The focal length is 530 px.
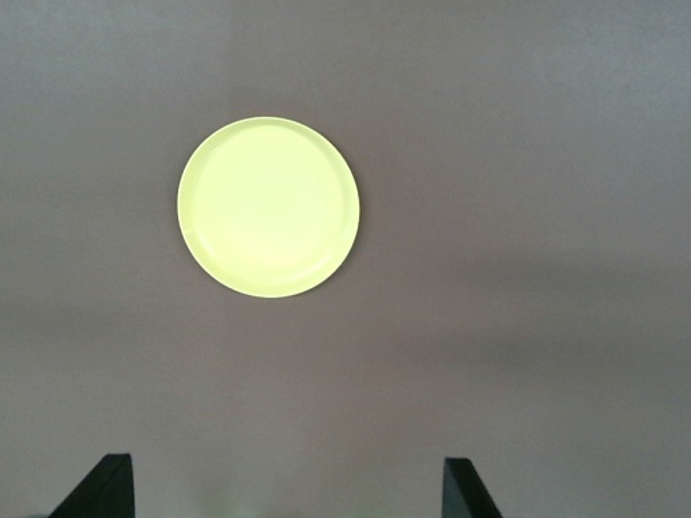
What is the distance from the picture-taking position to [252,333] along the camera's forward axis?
1.930ft

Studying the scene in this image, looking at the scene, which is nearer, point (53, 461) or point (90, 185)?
point (90, 185)

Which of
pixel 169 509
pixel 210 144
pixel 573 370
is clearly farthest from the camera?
pixel 169 509

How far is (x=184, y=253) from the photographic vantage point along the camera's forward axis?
1.848 ft

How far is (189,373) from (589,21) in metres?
0.553

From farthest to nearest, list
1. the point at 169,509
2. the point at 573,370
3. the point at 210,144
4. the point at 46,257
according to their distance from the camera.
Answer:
the point at 169,509
the point at 573,370
the point at 46,257
the point at 210,144

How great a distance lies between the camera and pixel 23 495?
64.0 centimetres

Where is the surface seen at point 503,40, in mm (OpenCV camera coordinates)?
(151, -209, 514)

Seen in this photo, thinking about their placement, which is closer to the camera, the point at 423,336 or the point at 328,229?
the point at 328,229

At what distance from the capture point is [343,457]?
24.84 inches

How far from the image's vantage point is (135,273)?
0.568m

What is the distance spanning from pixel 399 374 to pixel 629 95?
1.222 feet

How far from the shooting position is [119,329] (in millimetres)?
584

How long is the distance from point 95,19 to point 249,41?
149 millimetres

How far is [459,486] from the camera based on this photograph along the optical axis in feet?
0.422

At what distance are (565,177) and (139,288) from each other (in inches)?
18.43

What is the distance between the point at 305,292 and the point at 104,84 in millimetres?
293

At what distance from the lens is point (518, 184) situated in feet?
1.804

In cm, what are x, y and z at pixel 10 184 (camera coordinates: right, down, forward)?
(-35.2, -7.9, 54.1)

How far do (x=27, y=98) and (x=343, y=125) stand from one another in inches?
12.50

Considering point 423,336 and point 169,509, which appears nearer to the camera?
point 423,336

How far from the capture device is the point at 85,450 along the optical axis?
0.625 metres

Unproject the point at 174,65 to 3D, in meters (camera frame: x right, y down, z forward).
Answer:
(-0.167, -0.189, 0.515)
